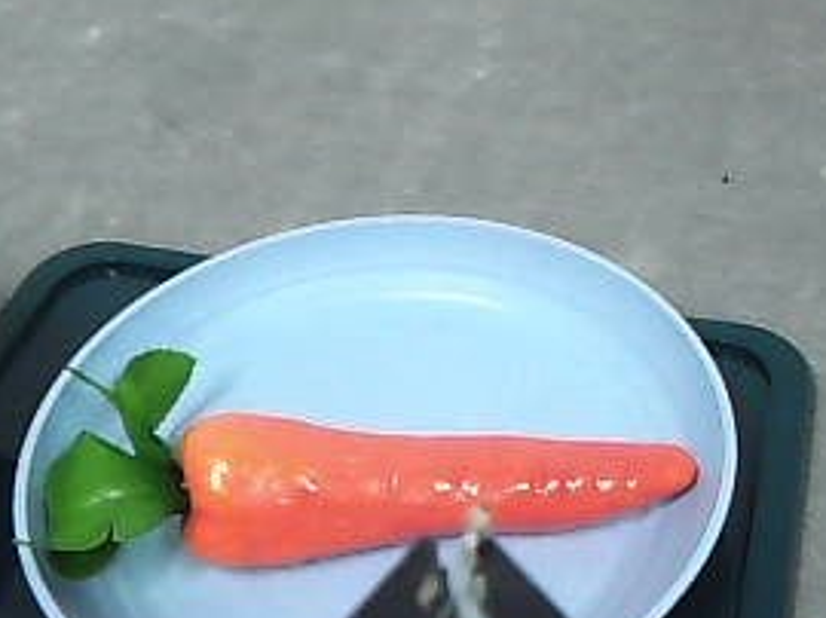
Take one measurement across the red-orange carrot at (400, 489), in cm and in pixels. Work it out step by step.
Physical size ≈ 13.3 cm
Endpoints: (185, 489), (683, 489)
Apparent size = 683 - 185 = 498 px
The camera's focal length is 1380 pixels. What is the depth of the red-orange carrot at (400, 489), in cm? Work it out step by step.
Depth = focal length * physical size / apparent size = 1380 * 13.3 / 498 = 36.9 cm
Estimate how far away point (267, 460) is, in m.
0.356
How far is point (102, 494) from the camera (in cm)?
36.2
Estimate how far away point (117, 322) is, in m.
0.422
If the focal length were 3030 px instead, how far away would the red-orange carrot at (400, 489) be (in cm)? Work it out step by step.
Depth = focal length * physical size / apparent size = 3030 * 13.3 / 498 = 80.9 cm
